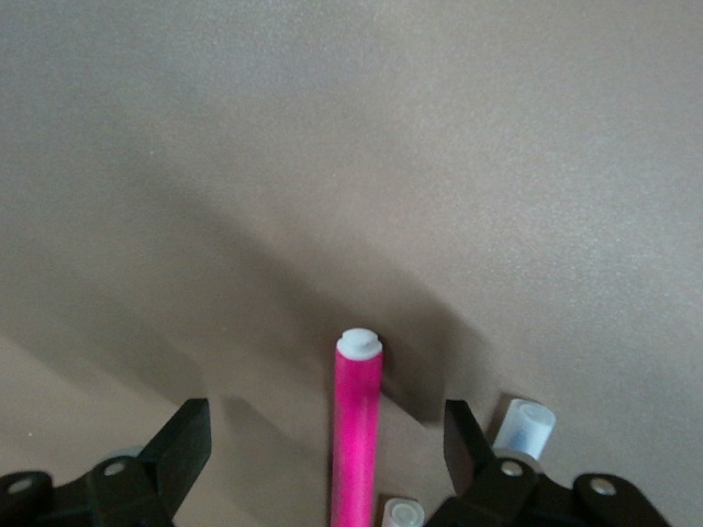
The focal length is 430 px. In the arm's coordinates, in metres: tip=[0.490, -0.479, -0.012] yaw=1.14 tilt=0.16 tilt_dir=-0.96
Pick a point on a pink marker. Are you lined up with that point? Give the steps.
Pink marker: pixel (357, 440)
Where the gripper would land: (327, 429)
Offset right in the picture ≈ 0.013 m
Offset up in the picture ≈ 0.005 m, ignoring height (the point only appears below the landing spot because of the viewpoint)
Picture right, in the arm's axes = (cos(yaw), sin(yaw)) = (cos(1.14), sin(1.14)) = (0.418, 0.909)
Picture up, in the arm's axes = (-sin(yaw), cos(yaw)) = (-0.909, 0.418)
Move = offset right × picture right + offset up × picture up = 0.013 × (0.418, 0.909) + 0.005 × (-0.909, 0.418) = (0.001, 0.014) m
Target = tip + move = (0.490, -0.479) + (0.001, 0.014) = (0.491, -0.465) m
Distance to move = √(0.001² + 0.014²) = 0.014 m
Lined up (within 0.02 m)? 0.014 < 0.02, so yes
